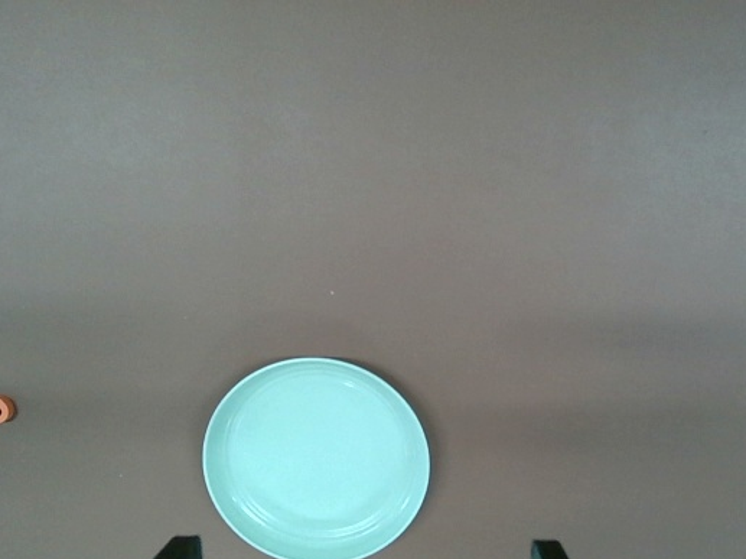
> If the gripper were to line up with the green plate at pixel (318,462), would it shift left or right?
Easy: left.
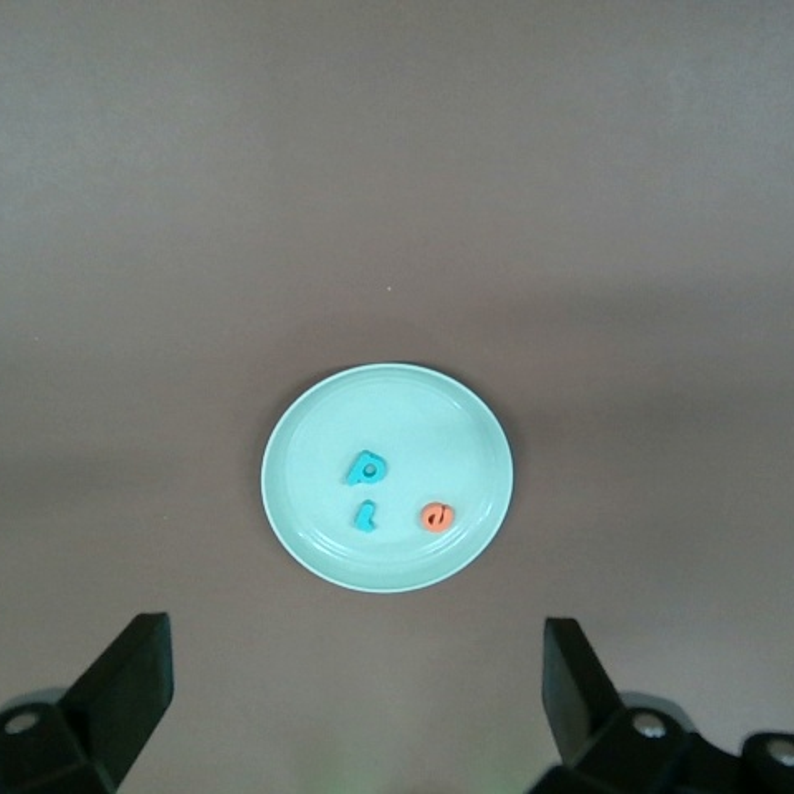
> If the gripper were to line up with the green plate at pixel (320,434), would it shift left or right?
Easy: left.
